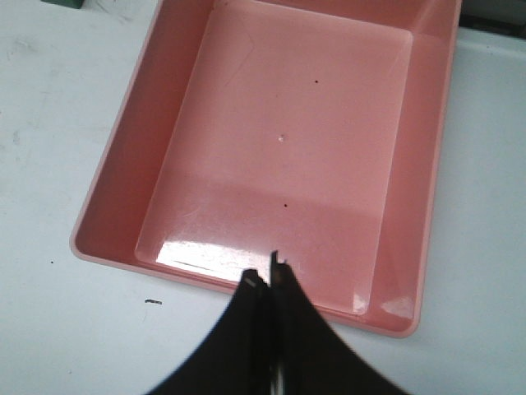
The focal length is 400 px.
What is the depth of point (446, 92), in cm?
30.2
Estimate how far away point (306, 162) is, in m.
0.400
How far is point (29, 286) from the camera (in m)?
0.375
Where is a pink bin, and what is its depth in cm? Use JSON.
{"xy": [278, 127], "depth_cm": 41.1}
